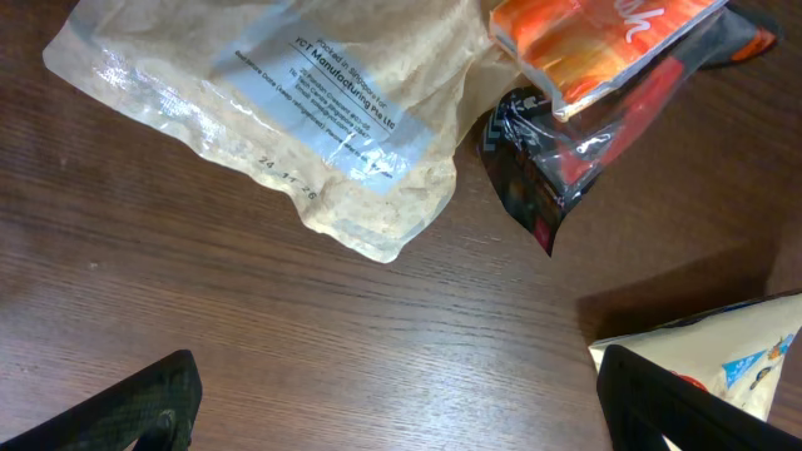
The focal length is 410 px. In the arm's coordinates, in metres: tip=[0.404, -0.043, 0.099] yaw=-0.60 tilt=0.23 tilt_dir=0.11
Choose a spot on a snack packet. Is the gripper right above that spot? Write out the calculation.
Snack packet: pixel (307, 89)
Spot straight below the gripper: (364, 239)
Error right in the picture ≈ -0.020 m
Error up in the picture ≈ 0.064 m
Picture right, in the arm's axes = (cos(yaw), sin(yaw)) = (cos(-0.60), sin(-0.60)) = (0.825, -0.565)
Picture up, in the arm's axes = (-sin(yaw), cos(yaw)) = (0.565, 0.825)
Move = error right · picture right + error up · picture up = -0.020 · (0.825, -0.565) + 0.064 · (0.565, 0.825) = (0.020, 0.064) m
New position = tip + move = (0.404, -0.043) + (0.020, 0.064) = (0.424, 0.021) m
Distance to move = √(0.020² + 0.064²) = 0.067 m
Lined up (within 0.02 m)? 0.067 ≥ 0.02, so no
